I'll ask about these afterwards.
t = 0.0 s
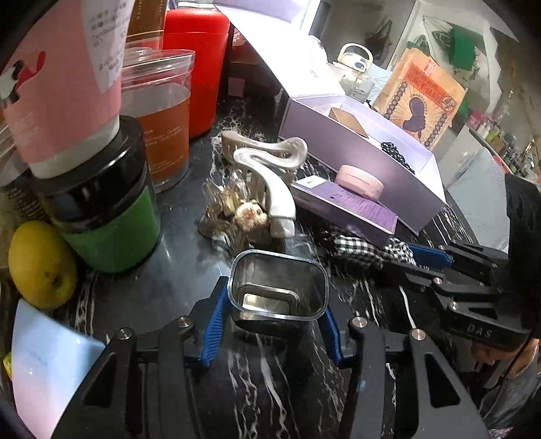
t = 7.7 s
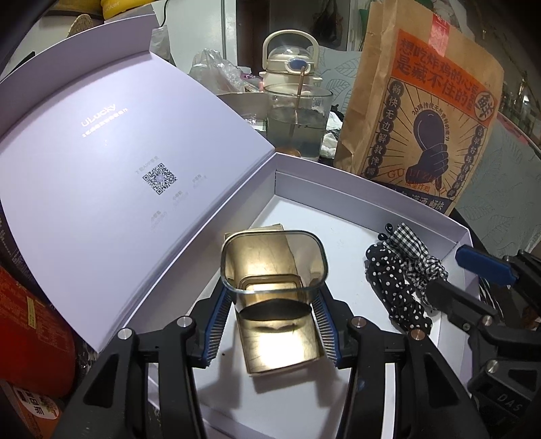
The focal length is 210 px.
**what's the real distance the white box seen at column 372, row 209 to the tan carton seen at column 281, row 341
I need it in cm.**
15.2 centimetres

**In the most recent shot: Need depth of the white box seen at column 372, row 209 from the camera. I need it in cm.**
18.8 centimetres

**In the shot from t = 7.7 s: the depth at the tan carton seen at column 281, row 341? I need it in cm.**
10.2 centimetres

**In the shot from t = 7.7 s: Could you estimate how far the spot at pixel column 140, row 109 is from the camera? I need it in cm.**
12.8 centimetres

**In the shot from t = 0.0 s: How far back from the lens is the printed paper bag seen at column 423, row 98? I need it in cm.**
26.8 centimetres

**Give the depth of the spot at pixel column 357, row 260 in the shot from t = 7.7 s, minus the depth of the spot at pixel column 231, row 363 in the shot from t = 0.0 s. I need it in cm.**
8.1 centimetres

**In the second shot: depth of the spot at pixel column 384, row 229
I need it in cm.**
19.5 centimetres

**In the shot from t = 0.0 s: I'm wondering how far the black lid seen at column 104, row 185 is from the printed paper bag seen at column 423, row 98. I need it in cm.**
49.4 centimetres

